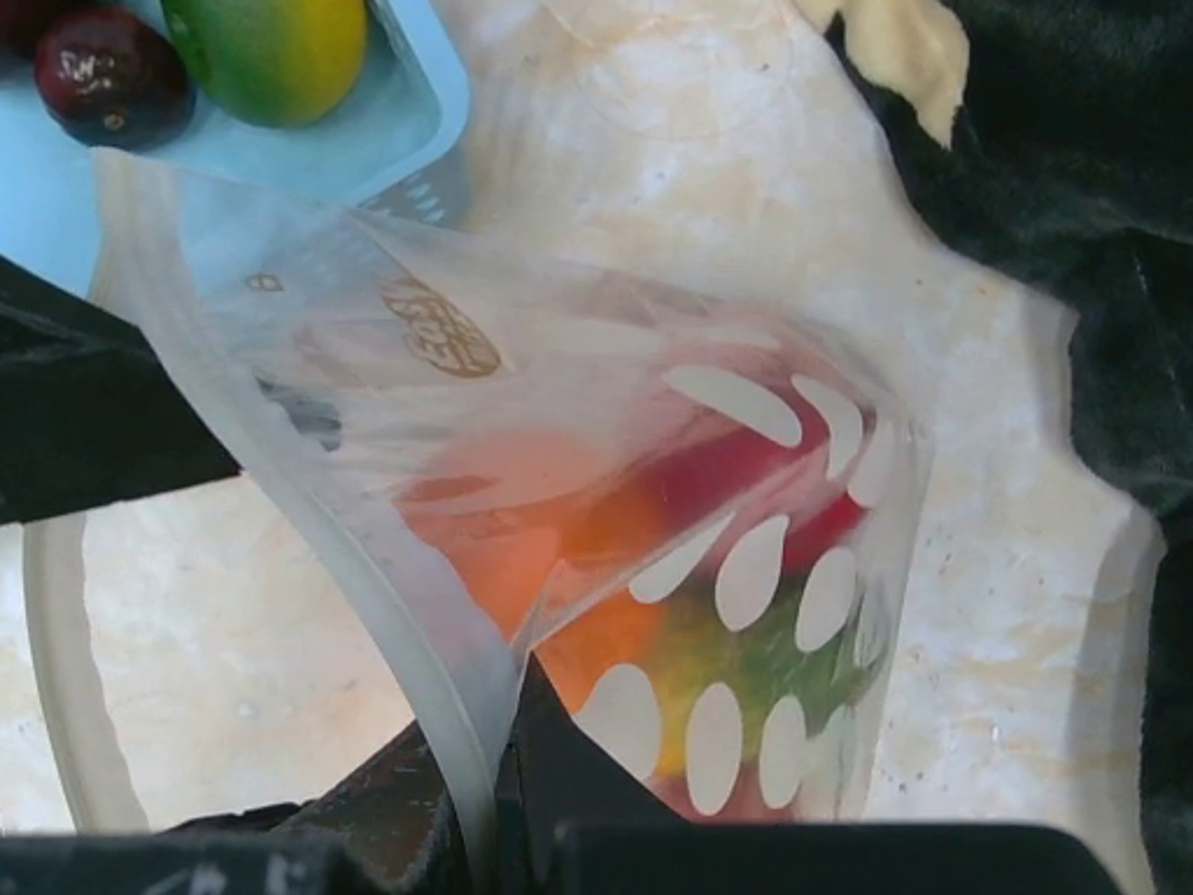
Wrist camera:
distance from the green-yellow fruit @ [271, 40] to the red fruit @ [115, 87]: 0.07 m
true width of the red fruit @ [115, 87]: 0.05 m
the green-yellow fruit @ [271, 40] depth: 0.29 m
